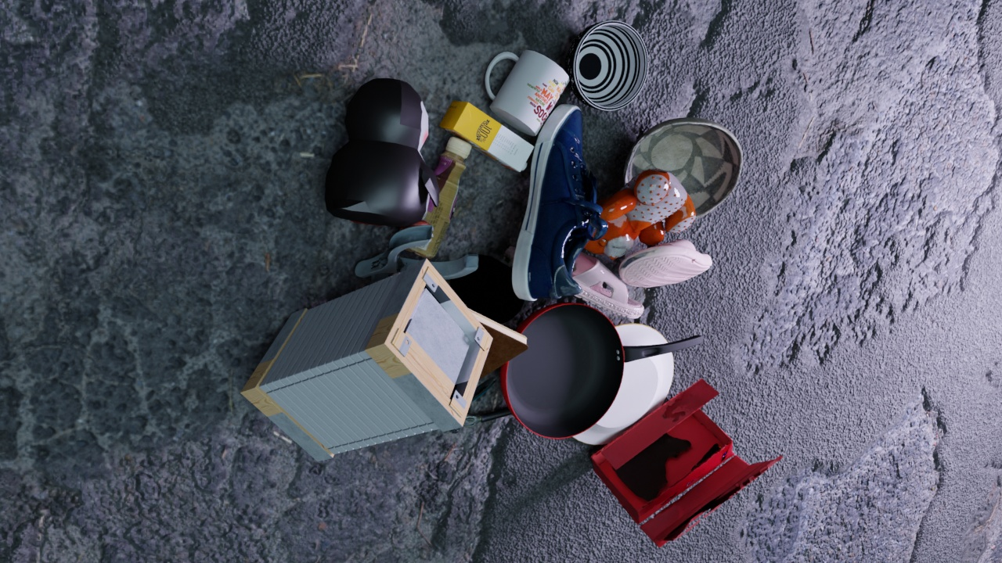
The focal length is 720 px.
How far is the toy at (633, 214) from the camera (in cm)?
105.3
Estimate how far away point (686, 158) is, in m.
1.056
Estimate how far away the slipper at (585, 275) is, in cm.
108.7
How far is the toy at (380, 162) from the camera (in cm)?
89.7
